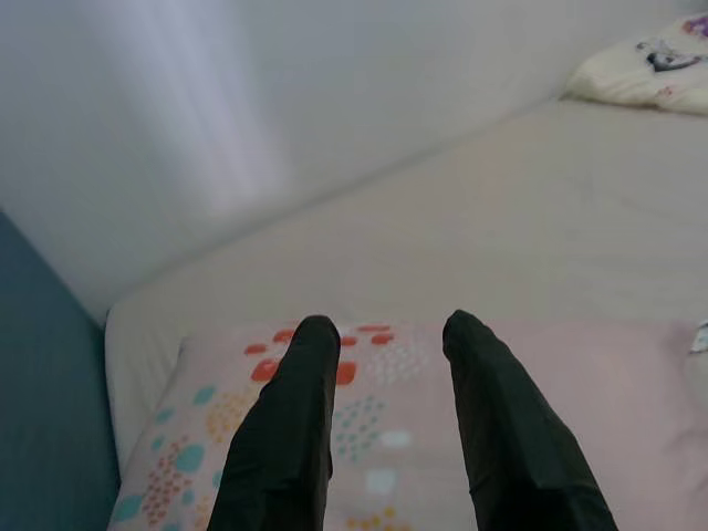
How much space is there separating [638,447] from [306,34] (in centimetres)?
83.3

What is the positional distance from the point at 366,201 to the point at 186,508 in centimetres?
70.4

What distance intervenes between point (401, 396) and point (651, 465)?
0.20 metres

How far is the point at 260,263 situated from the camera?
866mm

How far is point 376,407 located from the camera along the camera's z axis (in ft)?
1.36

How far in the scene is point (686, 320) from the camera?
58.2cm

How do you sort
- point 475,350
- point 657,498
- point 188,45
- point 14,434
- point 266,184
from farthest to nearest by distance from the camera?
point 266,184 → point 188,45 → point 14,434 → point 657,498 → point 475,350

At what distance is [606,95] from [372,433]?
44.10 inches

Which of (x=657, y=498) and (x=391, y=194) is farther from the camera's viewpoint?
(x=391, y=194)

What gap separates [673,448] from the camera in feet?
1.15

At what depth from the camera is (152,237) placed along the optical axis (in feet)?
2.86

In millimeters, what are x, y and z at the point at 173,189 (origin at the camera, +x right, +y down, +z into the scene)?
(-352, -141, 857)

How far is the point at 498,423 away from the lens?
2.78 inches

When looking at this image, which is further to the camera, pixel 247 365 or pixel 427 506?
pixel 247 365

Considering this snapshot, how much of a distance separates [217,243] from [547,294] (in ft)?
2.12

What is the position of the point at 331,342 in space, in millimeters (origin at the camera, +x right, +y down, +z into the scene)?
(-5, 16, 94)

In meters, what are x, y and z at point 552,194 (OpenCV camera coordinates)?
(0.381, -0.135, 0.870)

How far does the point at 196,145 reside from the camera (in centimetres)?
84.6

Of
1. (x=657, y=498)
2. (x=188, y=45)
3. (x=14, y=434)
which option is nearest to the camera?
(x=657, y=498)

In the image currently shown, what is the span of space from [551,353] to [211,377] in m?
0.35

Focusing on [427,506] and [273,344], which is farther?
[273,344]

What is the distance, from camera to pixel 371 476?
36.5 cm

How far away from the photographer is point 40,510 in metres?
0.41
